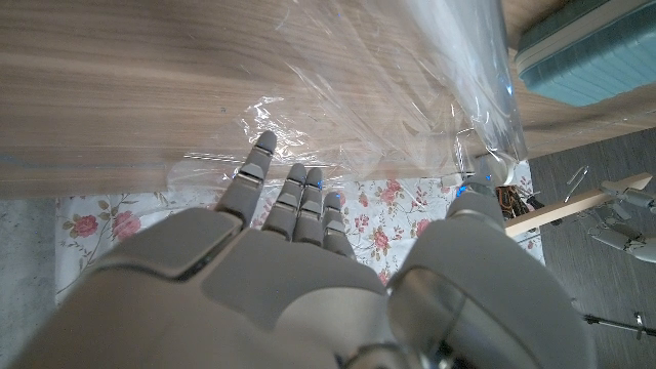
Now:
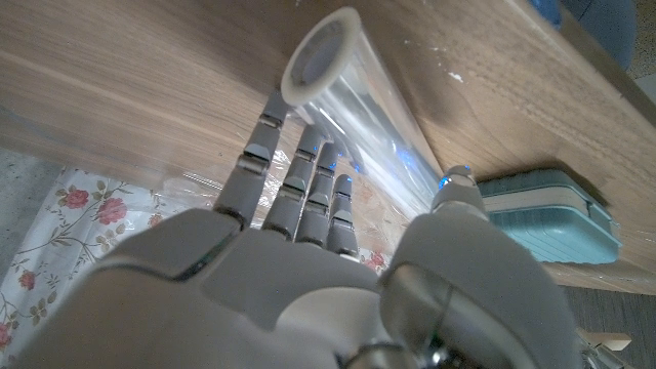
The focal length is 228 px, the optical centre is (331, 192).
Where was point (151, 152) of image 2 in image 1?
[143, 139]
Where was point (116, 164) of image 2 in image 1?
[109, 173]
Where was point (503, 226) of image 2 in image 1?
[582, 59]
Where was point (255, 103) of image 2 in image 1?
[258, 0]
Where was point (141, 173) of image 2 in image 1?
[140, 174]
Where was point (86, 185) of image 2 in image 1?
[89, 209]
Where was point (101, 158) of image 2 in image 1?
[92, 171]
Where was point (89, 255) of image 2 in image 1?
hidden
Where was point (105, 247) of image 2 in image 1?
hidden
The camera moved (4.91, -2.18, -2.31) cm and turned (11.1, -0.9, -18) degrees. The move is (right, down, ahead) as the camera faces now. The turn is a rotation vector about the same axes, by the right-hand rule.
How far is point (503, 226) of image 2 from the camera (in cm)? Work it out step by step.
Match in image 1: (582, 59)
Lens distortion: small, but non-square pixels can throw off triangulation
Depth by eye ≈ 18.7 cm
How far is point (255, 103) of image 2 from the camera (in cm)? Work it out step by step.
Match in image 1: (258, 0)
Lens distortion: small, but non-square pixels can throw off triangulation
Depth by eye ≈ 18.1 cm
